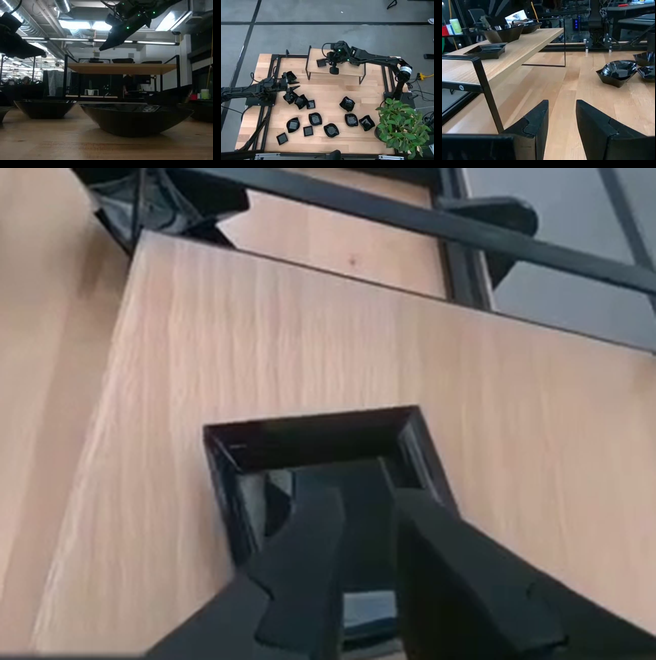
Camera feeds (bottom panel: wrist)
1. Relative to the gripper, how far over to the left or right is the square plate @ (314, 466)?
Left 0.5 cm
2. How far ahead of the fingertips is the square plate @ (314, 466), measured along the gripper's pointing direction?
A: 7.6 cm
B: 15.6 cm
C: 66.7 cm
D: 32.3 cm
A: 7.6 cm
